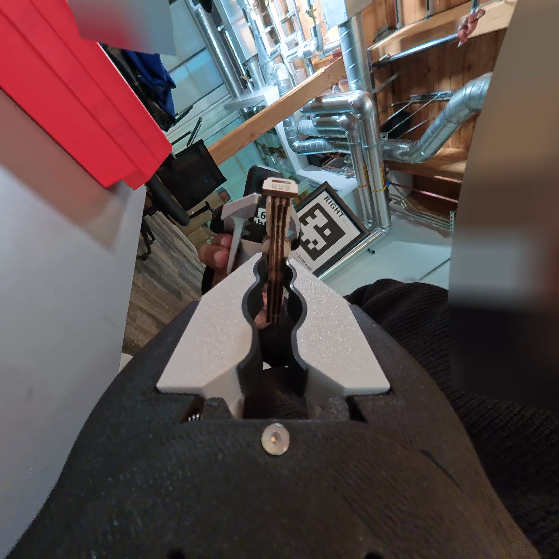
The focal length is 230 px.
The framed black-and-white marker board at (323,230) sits 82.9cm from the camera.
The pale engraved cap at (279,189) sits 11.9cm from the camera.
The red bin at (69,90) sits 24.5cm from the camera.
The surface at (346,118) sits 247.6cm from the camera.
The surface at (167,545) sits 3.7cm from the camera.
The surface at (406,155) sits 237.3cm from the camera.
